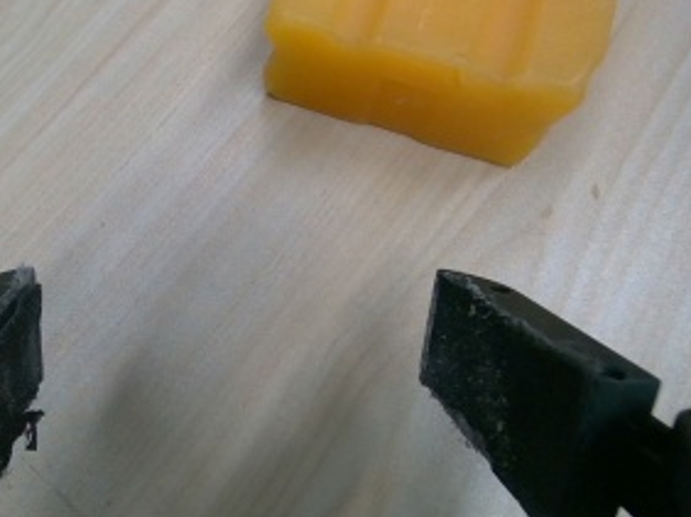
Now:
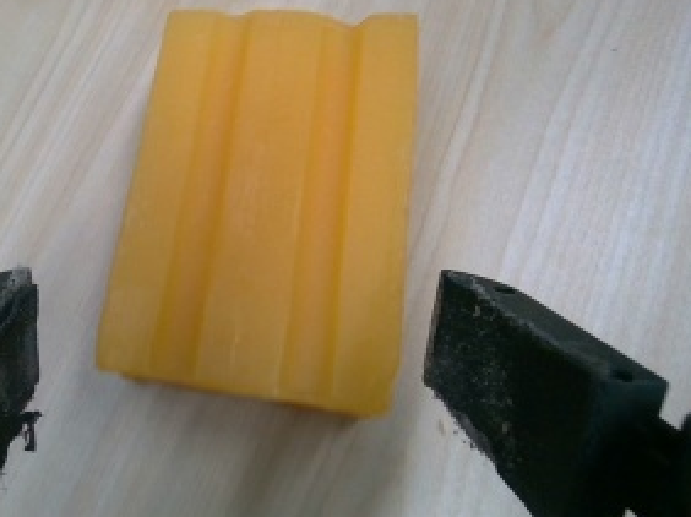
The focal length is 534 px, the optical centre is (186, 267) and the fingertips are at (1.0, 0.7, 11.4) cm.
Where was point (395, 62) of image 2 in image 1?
out of view
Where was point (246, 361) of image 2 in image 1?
[435, 26]
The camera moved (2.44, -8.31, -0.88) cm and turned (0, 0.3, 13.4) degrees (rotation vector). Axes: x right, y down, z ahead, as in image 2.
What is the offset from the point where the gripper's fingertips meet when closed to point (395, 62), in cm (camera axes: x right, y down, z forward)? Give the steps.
Same point in image 1: out of view, so can't triangulate
Estimated depth ≈ 13.7 cm
Right of the camera = (x − centre x) × depth ÷ focal length = (395 − 186) × 13.7 ÷ 534 = 5.4 cm
Down from the camera = (y − centre y) × depth ÷ focal length = (62 − 267) × 13.7 ÷ 534 = -5.3 cm
From the fingertips = (right, down, depth) − fingertips = (5.4, -5.3, 13.7) − (1.0, 0.7, 11.4) = (4.4, -6.0, 2.3) cm
Between the fingers? no
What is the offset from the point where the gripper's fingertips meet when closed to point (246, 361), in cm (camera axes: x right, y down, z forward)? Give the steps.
Same point in image 1: (435, 26)
Lens distortion: small
Without the rotation = (435, 26) rotated by (0, -0.3, -13.4) degrees = (369, -24)
Parallax in y = -24 − 361 = -385 px
Pixels from centre = -24 − 267 = -291 px
Depth = (focal length × move down − pixels from centre × move ahead) ÷ parallax = (534 × (-8.31) − (-291) × (-0.88)) ÷ (-385) = (-4437.54 − 256.08) ÷ (-385) = -4693.62 ÷ (-385) = 12.2 cm
Right of the camera = (x − centre x) × depth ÷ focal length = (246 − 186) × 12.2 ÷ 534 = 1.4 cm
Down from the camera = (y − centre y) × depth ÷ focal length = (361 − 267) × 12.2 ÷ 534 = 2.1 cm
From the fingertips = (right, down, depth) − fingertips = (1.4, 2.1, 12.2) − (1.0, 0.7, 11.4) = (0.4, 1.4, 0.8) cm
Between the fingers? maybe
